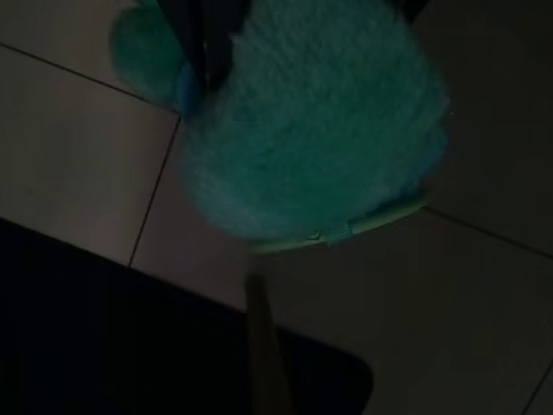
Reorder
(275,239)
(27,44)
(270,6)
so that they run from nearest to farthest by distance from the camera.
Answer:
(270,6), (275,239), (27,44)

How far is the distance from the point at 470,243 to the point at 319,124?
2.340 ft

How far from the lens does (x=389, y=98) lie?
77 millimetres

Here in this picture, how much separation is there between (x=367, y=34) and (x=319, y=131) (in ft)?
0.050

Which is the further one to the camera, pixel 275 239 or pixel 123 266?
pixel 123 266

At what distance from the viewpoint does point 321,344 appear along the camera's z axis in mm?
790

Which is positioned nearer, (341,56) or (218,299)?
(341,56)

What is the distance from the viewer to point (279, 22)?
69mm

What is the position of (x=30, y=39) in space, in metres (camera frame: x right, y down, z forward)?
(-0.316, -0.216, 0.649)

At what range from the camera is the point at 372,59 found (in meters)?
0.073

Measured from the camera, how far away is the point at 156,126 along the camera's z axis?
2.230ft

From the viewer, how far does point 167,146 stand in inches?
27.13

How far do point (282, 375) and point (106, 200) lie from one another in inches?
12.89

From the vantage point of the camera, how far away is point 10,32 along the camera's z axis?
648 mm

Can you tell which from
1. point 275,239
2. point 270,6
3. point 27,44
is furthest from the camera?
point 27,44

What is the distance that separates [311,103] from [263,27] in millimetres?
12

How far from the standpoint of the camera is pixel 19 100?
67.2 centimetres

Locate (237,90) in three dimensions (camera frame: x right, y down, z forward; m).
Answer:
(-0.006, -0.017, 0.076)

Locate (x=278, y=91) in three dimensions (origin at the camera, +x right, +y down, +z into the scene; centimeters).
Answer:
(0.0, -1.6, 7.3)

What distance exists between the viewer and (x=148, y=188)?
705mm

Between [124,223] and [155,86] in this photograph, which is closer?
[155,86]
